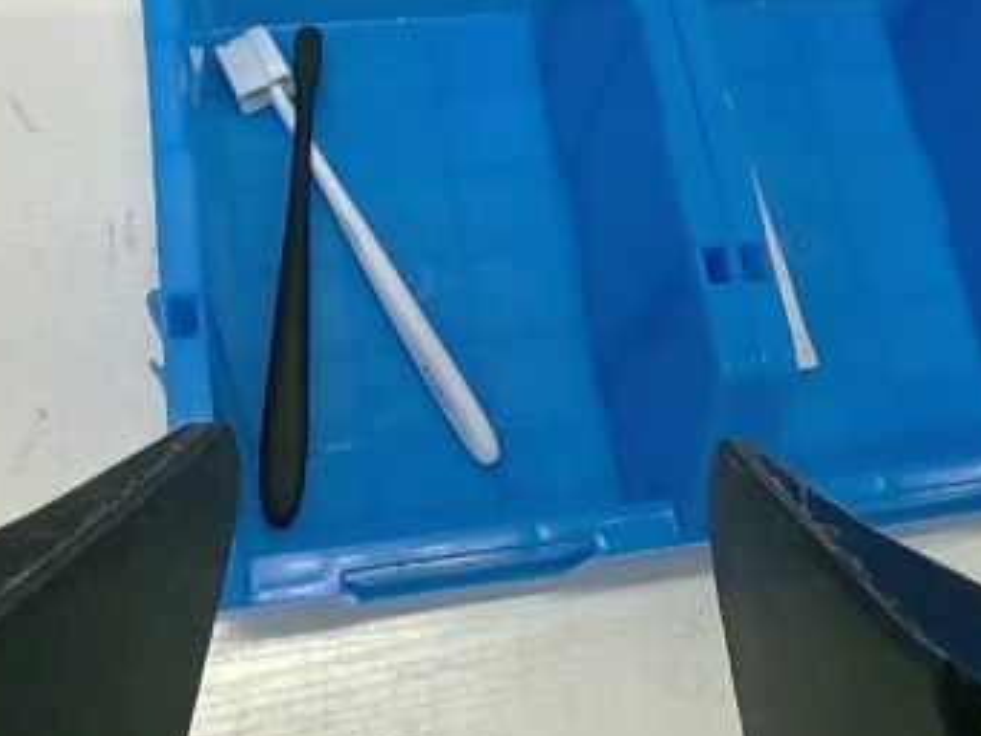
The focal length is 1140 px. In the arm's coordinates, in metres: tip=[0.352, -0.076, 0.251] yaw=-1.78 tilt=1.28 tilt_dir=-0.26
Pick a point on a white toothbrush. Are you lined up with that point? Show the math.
White toothbrush: at (384, 265)
Where the gripper would land if lowered straight down: (387, 657)
Gap right in the picture ~ -0.009 m
Gap up in the picture ~ 0.129 m
Picture right, in the arm's axes = (cos(yaw), sin(yaw)) = (cos(-1.78), sin(-1.78)) = (-0.208, -0.978)
Picture up, in the arm's axes = (-sin(yaw), cos(yaw)) = (0.978, -0.208)
Move = gap right * picture right + gap up * picture up = -0.009 * (-0.208, -0.978) + 0.129 * (0.978, -0.208) = (0.128, -0.018) m
Target = tip + move = (0.352, -0.076) + (0.128, -0.018) = (0.480, -0.094) m
Distance to move = sqrt(0.128**2 + (-0.018)**2) = 0.129 m
Lined up (within 0.02 m)? 0.129 >= 0.02, so no
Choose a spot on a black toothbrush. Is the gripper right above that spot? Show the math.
Black toothbrush: at (291, 288)
Where the gripper would land if lowered straight down: (387, 657)
Gap right in the picture ~ -0.039 m
Gap up in the picture ~ 0.118 m
Picture right, in the arm's axes = (cos(yaw), sin(yaw)) = (cos(-1.78), sin(-1.78)) = (-0.208, -0.978)
Picture up, in the arm's axes = (-sin(yaw), cos(yaw)) = (0.978, -0.208)
Move = gap right * picture right + gap up * picture up = -0.039 * (-0.208, -0.978) + 0.118 * (0.978, -0.208) = (0.124, 0.014) m
Target = tip + move = (0.352, -0.076) + (0.124, 0.014) = (0.476, -0.062) m
Distance to move = sqrt(0.124**2 + 0.014**2) = 0.125 m
Lined up (within 0.02 m)? 0.125 >= 0.02, so no
